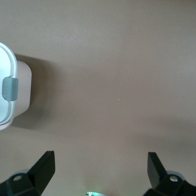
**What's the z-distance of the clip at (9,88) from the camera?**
About 42.8 centimetres from the camera.

